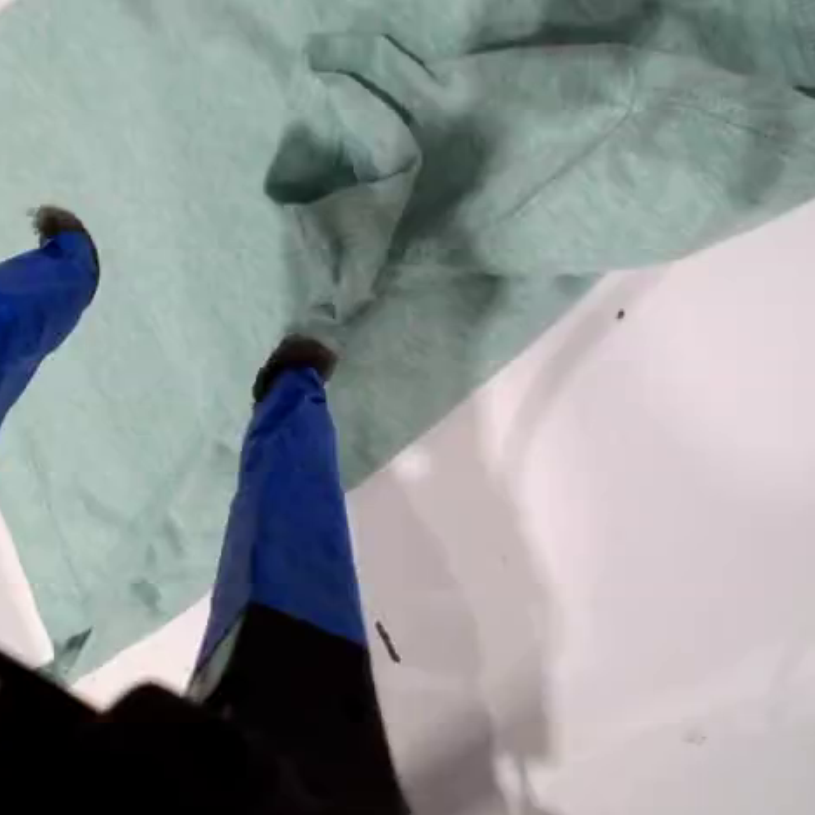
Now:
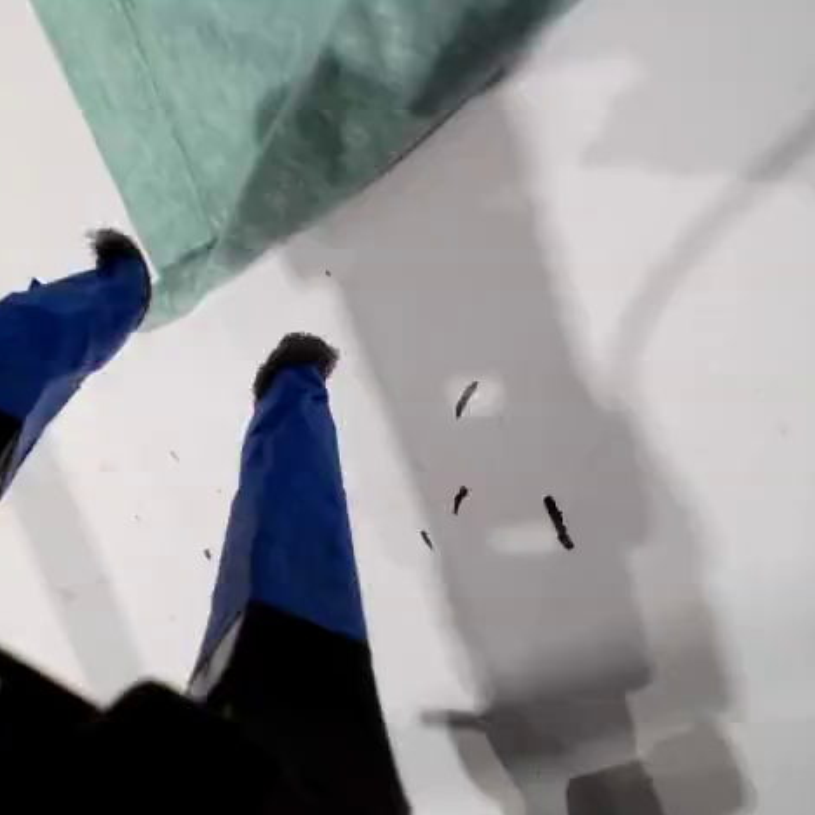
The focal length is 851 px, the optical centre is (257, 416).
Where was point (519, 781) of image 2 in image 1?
out of view
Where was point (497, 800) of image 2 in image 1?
out of view
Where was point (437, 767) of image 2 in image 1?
out of view
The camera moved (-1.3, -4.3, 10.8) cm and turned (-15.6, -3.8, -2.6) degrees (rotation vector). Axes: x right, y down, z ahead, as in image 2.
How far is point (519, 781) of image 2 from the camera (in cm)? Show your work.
Same point in image 1: out of view, so can't triangulate
Estimated depth: about 28.7 cm
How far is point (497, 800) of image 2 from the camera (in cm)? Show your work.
Same point in image 1: out of view, so can't triangulate
Estimated depth: about 29.6 cm
